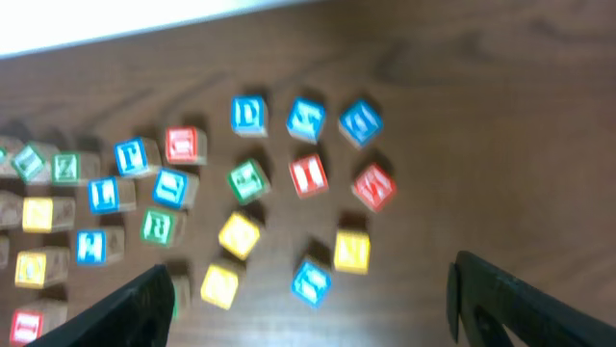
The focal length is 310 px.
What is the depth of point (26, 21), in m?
0.340
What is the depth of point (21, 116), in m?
0.347
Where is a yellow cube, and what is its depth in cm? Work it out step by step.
Pixel: (351, 256)
Edges: (334, 250), (369, 254)
Apparent size = √((369 − 334)² + (254 − 250)²) = 35 px
Actual size ≈ 3.2 cm
Depth = focal length × actual size ÷ apparent size = 310 × 3.2 ÷ 35 = 28.3 cm
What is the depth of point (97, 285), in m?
0.331
